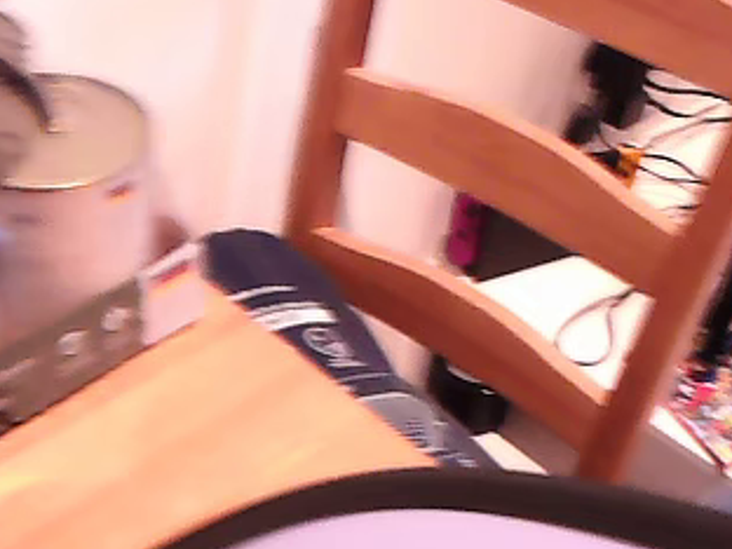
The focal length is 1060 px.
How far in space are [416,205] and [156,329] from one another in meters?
0.548

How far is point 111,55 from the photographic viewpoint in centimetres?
72.3

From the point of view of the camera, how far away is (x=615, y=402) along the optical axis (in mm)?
712

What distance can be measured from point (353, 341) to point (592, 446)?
7.22 inches

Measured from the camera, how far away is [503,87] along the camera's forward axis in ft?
3.630

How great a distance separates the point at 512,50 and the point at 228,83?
374 millimetres

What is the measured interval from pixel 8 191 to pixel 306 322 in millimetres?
287

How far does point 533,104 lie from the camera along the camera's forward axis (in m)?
1.174

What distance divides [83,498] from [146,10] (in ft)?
1.222

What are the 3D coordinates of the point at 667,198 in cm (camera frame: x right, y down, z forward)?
(35.1, -8.8, 125.3)

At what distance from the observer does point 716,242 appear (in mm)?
631

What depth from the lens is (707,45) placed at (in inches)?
24.19

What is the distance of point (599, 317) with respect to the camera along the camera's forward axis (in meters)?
1.172

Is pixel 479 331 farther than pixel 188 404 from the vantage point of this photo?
Yes

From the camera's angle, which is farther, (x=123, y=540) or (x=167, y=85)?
(x=167, y=85)

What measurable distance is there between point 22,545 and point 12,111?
211mm

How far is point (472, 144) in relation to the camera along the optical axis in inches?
29.26

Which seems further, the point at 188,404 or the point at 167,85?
the point at 167,85

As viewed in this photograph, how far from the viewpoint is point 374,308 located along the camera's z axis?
85.2cm

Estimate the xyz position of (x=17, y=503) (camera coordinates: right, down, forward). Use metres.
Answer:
(-0.157, 0.103, 0.473)

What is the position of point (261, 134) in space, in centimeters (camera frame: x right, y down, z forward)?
(-8.5, -11.3, 87.4)
